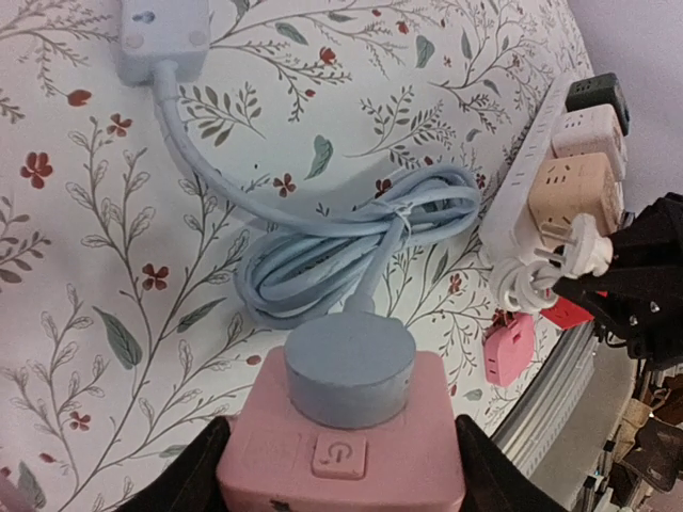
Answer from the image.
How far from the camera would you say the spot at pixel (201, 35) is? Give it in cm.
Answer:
Approximately 14.3 centimetres.
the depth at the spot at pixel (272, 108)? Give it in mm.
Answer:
Roughly 187 millimetres from the viewpoint.
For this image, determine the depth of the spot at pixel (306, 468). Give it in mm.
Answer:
73 millimetres or so.
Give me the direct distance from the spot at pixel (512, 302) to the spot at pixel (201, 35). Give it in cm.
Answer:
Approximately 24.4 centimetres.
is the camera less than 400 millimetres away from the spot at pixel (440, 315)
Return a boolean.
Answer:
True
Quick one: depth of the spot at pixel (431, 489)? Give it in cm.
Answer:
Around 6.7 centimetres.
